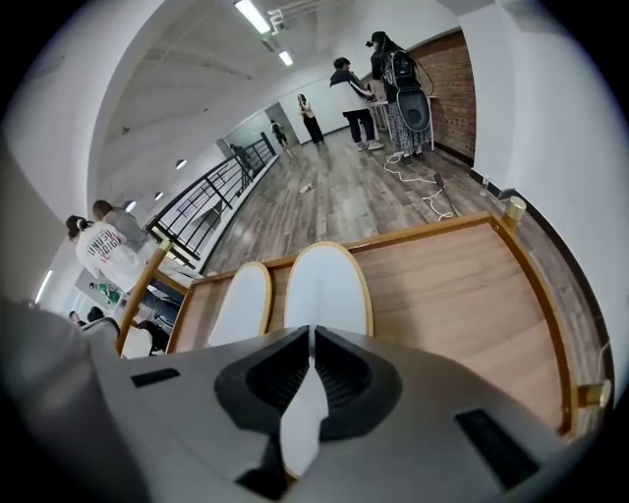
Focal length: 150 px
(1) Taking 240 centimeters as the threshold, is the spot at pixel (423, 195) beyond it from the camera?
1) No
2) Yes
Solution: 1
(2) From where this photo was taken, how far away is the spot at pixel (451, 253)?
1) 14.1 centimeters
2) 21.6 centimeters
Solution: 1
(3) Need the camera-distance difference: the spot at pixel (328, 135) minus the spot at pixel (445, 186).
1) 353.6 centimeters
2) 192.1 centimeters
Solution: 1
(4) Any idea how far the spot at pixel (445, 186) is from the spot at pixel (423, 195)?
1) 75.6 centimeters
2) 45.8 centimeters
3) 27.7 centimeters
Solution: 3
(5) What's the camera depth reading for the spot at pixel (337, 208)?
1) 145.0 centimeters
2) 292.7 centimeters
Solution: 1
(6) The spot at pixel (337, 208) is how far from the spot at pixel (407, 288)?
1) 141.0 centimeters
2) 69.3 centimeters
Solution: 1
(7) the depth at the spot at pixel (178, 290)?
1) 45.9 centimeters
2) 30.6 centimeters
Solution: 2
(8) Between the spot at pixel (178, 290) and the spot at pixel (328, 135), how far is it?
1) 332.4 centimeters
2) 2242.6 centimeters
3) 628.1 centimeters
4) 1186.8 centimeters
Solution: 3
